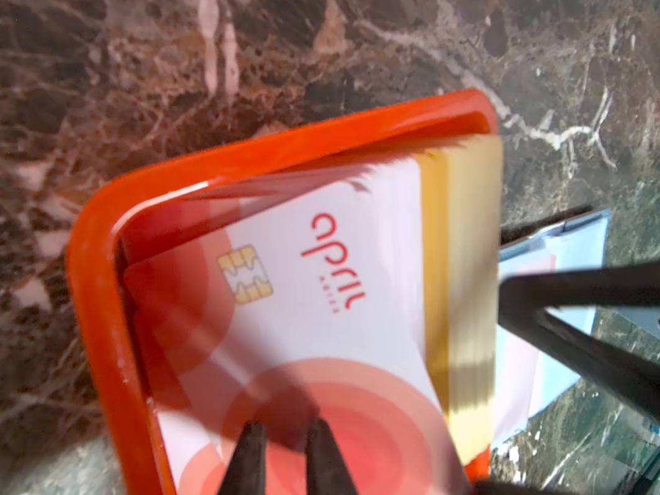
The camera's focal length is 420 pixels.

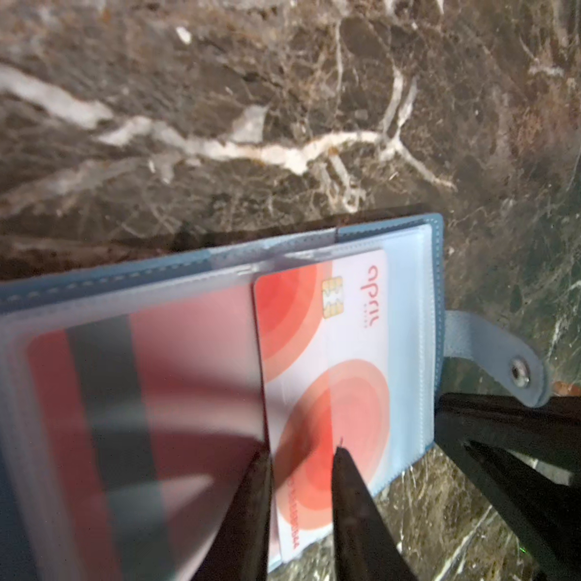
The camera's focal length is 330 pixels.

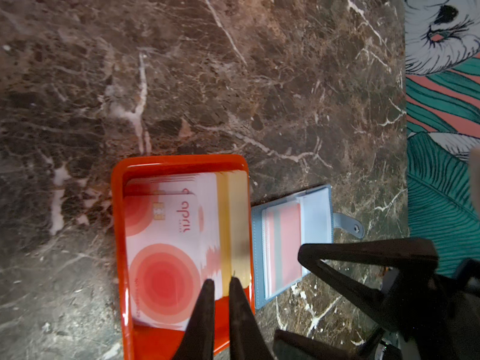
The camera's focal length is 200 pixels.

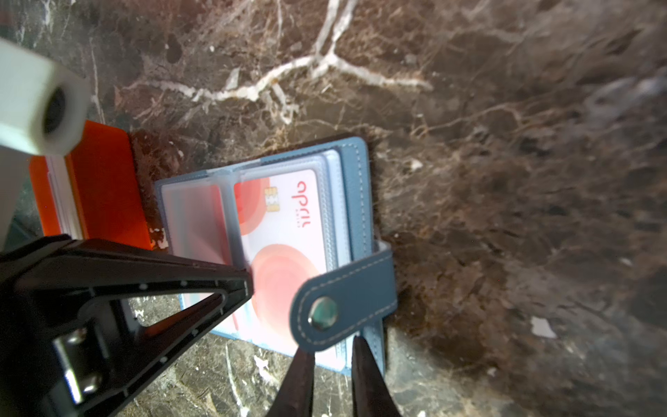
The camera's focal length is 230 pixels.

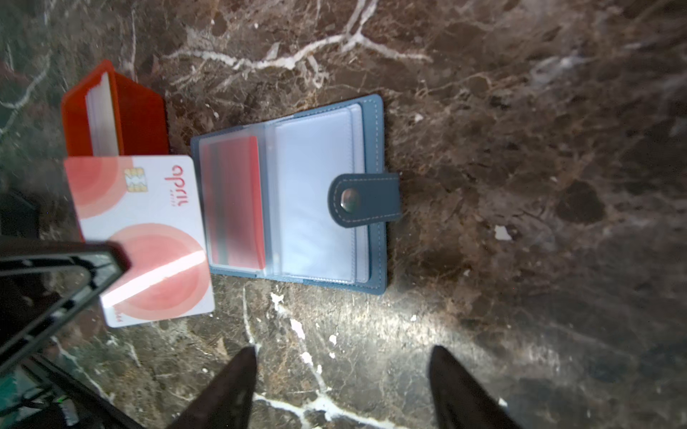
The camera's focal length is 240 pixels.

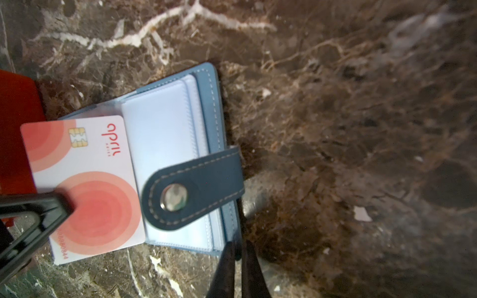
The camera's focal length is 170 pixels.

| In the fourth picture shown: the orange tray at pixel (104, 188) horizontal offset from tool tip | 16.3 centimetres to the left |
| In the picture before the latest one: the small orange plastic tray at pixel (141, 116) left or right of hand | left |
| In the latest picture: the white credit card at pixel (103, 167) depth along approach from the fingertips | 3.6 centimetres |
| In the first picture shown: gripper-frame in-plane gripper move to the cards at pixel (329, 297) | 1.1 centimetres to the right, 3.5 centimetres up |
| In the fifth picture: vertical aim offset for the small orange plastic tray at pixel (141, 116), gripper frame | 7.2 centimetres up |
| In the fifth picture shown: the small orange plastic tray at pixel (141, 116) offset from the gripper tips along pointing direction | 15.2 centimetres |
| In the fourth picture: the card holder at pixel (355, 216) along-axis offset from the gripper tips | 2.7 centimetres |
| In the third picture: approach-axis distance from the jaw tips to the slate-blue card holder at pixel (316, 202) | 16.2 centimetres |
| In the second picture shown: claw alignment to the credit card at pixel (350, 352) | 1.8 centimetres to the right, 1.9 centimetres up |
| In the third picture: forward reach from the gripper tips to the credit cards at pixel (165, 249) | 4.0 centimetres |
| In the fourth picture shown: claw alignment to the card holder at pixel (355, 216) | 1.2 centimetres to the right, 4.2 centimetres up |
